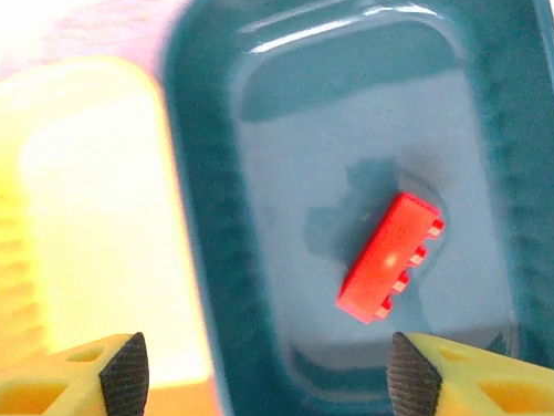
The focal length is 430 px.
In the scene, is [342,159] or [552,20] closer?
[552,20]

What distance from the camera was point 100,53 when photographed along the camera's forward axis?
11.01 inches

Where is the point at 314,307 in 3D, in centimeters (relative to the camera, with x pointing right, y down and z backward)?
(2.2, 5.9, -26.0)

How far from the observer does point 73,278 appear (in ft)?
0.965

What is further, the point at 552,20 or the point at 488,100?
the point at 488,100

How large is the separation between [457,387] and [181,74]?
0.603ft

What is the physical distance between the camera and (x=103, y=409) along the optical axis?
7.0 centimetres

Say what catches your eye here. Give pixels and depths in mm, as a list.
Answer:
- red brick [390,257]: 213 mm

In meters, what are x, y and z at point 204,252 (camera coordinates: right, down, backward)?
(-0.035, 0.021, -0.207)

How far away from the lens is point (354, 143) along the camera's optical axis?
9.72 inches

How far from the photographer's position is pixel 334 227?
0.832 feet

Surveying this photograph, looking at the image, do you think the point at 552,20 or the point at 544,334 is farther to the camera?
the point at 544,334

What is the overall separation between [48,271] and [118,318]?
6.2 cm

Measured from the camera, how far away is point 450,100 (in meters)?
0.233

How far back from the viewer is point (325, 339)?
260mm

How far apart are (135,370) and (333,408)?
193 millimetres

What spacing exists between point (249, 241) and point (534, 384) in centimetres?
19.4

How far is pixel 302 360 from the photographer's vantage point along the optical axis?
263 mm
